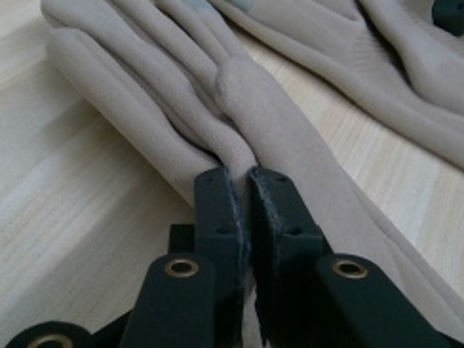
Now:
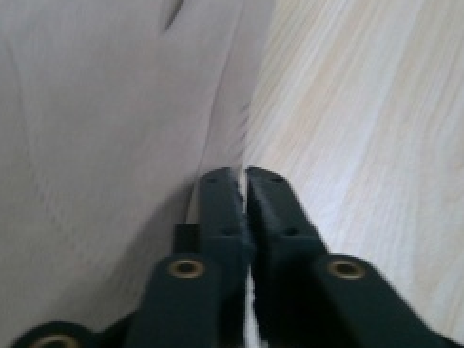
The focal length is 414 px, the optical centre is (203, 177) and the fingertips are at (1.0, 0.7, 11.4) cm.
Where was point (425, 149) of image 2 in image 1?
[463, 267]
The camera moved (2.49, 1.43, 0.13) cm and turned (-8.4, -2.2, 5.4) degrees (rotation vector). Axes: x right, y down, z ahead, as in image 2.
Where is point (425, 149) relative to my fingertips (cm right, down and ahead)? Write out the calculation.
Same point in image 1: (463, 267)
Lens distortion: small
Corrected for the turn = (463, 267) rotated by (8.4, 2.2, -5.4) degrees = (486, 181)
Shift in x = 486 - 425 = 61 px
Pixels from centre = 486 - 203 = 283 px
Depth = (focal length · move right - pixels from centre · move ahead) / shift = (414 · 2.49 - 283 · 0.13) / 61 = (1030.86 - 36.79) / 61 = 994.07 / 61 = 16.3 cm
Right of the camera = (x - centre x) · depth / focal length = (425 - 203) · 16.3 / 414 = 8.7 cm
Down from the camera = (y - centre y) · depth / focal length = (149 - 177) · 16.3 / 414 = -1.1 cm
Offset = (right, down, depth) - fingertips = (8.7, -1.1, 16.3) - (1.0, 0.7, 11.4) = (7.7, -1.8, 4.9) cm
Between the fingers? no
